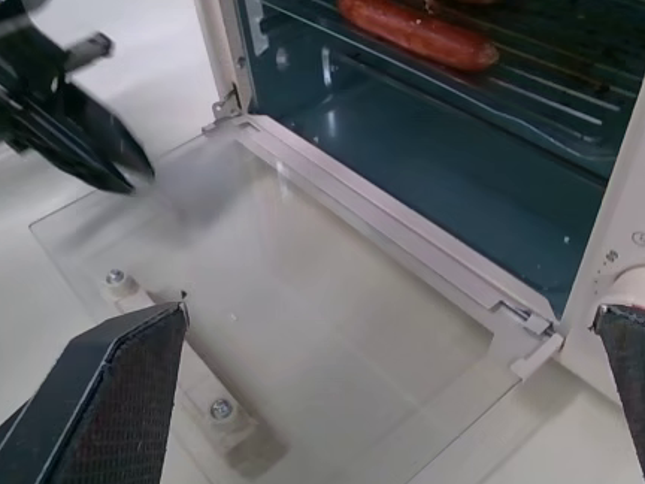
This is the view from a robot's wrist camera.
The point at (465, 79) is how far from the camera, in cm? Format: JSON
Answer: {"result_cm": 31.9}
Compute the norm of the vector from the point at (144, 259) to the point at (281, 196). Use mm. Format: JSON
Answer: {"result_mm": 94}
